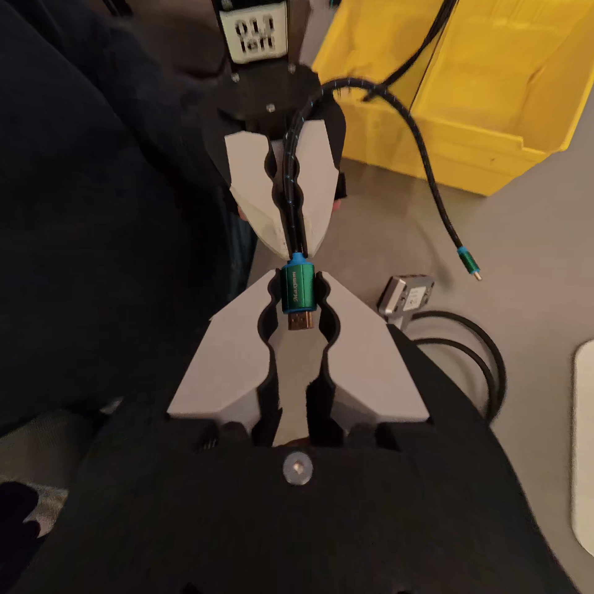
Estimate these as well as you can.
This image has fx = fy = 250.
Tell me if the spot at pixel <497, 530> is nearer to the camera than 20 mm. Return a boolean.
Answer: False
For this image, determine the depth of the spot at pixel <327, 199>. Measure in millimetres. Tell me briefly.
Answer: Approximately 142 mm.
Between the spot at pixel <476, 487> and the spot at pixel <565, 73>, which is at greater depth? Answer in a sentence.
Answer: The spot at pixel <565, 73> is more distant.
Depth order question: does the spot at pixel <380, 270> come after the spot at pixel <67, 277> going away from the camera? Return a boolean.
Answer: True
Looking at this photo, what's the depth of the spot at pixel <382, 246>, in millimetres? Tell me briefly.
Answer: 338 mm.
